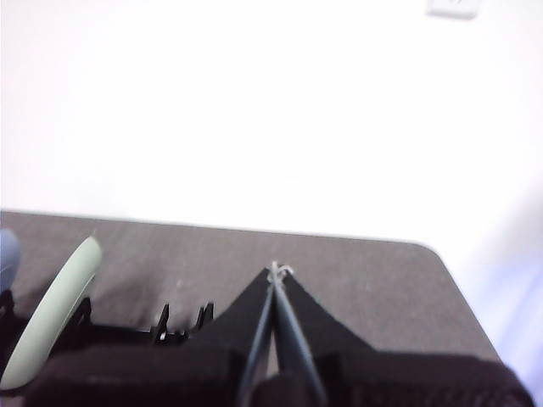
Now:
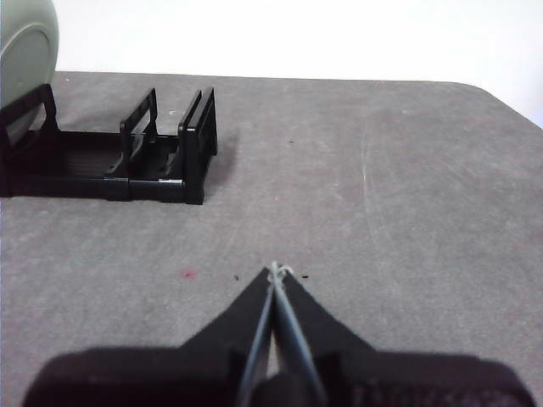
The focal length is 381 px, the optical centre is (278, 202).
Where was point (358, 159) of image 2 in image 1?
hidden
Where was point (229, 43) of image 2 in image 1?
[239, 203]
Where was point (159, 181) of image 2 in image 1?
hidden
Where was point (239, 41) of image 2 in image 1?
[248, 202]
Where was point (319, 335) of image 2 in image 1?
on the gripper
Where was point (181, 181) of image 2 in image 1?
hidden
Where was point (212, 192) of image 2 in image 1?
hidden
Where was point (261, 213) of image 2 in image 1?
out of view
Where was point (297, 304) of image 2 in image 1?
on the gripper
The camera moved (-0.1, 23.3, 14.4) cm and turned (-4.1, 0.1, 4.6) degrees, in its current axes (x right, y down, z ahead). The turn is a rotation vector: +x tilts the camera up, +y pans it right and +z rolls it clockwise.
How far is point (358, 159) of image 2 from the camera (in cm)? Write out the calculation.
Same point in image 1: hidden, so can't triangulate
Depth ≈ 45.8 cm
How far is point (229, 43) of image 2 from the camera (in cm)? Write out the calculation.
Same point in image 1: (239, 203)
Lens distortion: small
Corrected for the turn = (239, 203) rotated by (4.1, -0.1, -4.6) degrees = (237, 179)
Disparity in y = 179 − 43 = 136 px
Pixels from centre = 179 − 202 = -23 px
Depth = (focal length × move down − pixels from centre × move ahead) / disparity = (381 × 23.3 − (-23) × 14.4) / 136 = (8877.3 − (-331.2)) / 136 = 9208.5 / 136 = 67.7 cm
